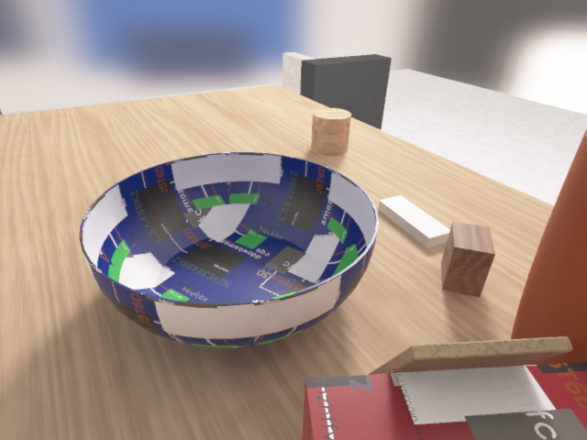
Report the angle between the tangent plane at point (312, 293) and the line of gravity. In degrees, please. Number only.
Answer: 0
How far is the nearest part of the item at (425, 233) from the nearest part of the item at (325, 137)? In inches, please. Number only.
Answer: 5.0
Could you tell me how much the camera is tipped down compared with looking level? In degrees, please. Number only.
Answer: 32
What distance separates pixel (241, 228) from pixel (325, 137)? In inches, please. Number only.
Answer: 7.8
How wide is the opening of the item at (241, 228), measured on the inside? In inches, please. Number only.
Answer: 6.7
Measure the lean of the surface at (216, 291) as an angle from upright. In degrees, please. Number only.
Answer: 90
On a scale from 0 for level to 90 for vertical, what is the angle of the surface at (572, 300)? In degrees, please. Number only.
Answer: 88
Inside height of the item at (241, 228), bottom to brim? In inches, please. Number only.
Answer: 2.2
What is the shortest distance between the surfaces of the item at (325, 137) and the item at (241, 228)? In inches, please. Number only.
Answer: 6.4
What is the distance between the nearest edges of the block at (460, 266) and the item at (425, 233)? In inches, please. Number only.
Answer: 0.7
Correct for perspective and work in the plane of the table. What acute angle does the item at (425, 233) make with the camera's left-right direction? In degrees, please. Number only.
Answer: 65
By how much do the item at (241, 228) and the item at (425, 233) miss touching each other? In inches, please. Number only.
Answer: 2.9
